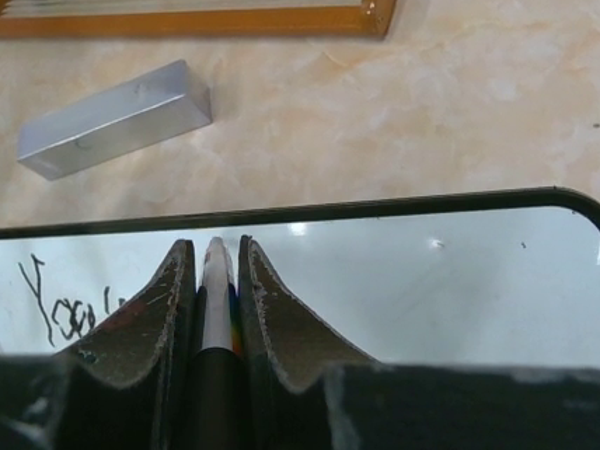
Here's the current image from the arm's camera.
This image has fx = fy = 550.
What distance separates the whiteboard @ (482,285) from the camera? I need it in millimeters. ~188 mm
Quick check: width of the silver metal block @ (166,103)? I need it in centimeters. ~5.4 cm
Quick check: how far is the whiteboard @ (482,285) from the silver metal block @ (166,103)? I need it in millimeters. ~286 mm
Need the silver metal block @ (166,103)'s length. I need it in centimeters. ~17.2 cm
